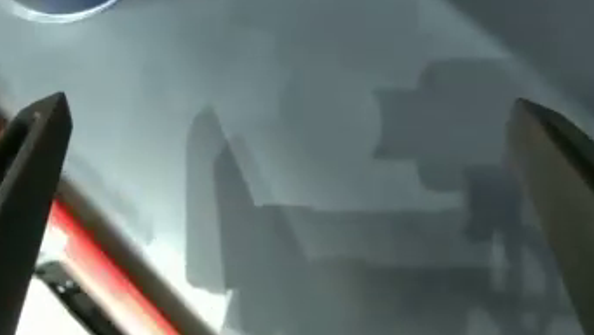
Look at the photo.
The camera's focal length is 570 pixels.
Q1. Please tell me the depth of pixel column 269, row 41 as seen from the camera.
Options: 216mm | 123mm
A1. 216mm

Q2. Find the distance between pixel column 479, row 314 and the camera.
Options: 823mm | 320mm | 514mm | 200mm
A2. 200mm

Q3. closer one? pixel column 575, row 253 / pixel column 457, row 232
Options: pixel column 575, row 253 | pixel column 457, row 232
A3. pixel column 575, row 253

